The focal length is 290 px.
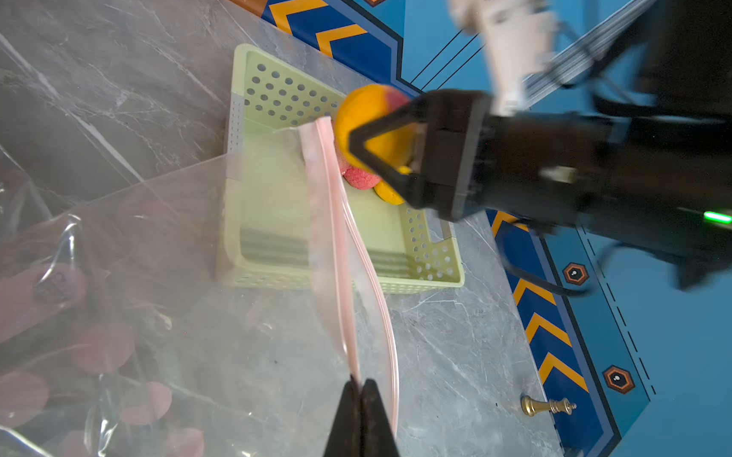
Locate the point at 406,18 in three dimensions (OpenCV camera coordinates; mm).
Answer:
(71, -343, 509)

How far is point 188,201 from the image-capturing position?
0.884ft

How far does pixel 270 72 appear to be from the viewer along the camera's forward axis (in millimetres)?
300

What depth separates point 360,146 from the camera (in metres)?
0.218

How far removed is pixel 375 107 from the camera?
0.736ft

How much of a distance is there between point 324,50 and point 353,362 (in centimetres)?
55.9

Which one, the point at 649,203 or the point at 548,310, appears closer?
the point at 649,203

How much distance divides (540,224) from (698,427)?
2.081 ft

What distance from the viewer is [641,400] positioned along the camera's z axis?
53.3 cm

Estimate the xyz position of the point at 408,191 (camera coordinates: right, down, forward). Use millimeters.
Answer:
(28, -23, 194)

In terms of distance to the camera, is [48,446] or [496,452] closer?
[48,446]

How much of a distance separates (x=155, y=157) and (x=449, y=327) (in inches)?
16.95

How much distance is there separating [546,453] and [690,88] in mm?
611

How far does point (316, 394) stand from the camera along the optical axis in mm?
284

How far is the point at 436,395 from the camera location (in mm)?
386

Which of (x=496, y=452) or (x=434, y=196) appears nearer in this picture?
(x=434, y=196)

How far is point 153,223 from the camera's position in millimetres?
245
